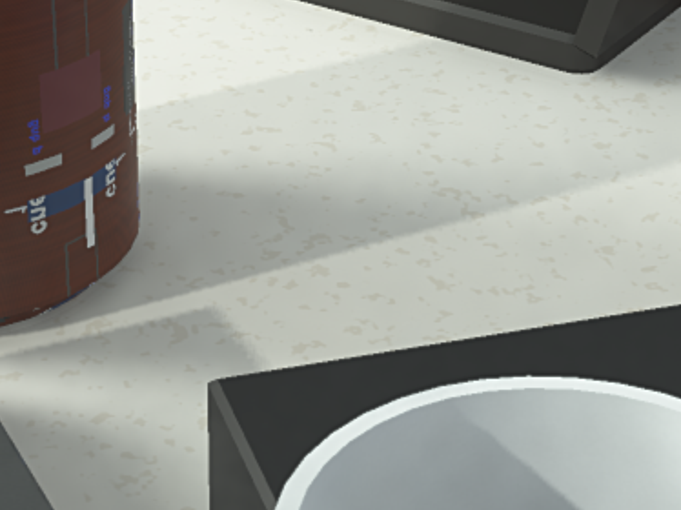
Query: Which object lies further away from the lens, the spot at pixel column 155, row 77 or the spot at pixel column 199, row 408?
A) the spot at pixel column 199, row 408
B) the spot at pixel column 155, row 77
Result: B
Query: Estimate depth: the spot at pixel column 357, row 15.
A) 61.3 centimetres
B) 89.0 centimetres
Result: A
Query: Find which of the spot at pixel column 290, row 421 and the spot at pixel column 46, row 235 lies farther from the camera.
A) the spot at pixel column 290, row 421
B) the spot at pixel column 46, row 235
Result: B
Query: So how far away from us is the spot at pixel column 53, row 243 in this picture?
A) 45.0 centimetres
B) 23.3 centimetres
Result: A
